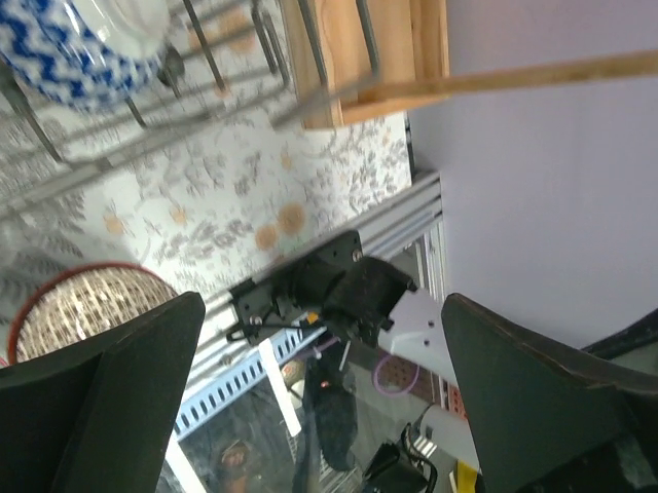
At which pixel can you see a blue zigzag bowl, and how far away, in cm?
(72, 45), 21.2 cm

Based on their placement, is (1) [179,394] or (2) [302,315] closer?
(1) [179,394]

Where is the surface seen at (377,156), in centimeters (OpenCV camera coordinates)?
(6.7, -13.8, 57.3)

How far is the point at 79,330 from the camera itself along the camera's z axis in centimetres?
28.0

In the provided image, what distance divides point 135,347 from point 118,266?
0.224 metres

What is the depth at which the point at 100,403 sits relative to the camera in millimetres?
85

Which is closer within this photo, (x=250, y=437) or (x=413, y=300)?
(x=413, y=300)

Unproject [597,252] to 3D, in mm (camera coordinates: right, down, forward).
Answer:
(371, 0, 549)

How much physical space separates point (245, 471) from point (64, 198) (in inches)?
15.35

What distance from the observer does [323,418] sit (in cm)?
59.3

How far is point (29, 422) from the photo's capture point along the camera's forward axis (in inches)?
2.56

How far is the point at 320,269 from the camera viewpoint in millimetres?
473

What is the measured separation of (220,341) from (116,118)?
248 millimetres

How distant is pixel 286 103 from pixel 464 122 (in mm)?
306

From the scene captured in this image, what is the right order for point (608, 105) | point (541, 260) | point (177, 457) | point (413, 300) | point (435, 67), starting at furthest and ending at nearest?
point (541, 260) > point (435, 67) > point (608, 105) > point (177, 457) > point (413, 300)

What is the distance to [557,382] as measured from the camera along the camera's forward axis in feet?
0.255

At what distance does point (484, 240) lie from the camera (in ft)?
2.230

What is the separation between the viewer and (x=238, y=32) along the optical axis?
15.55 inches
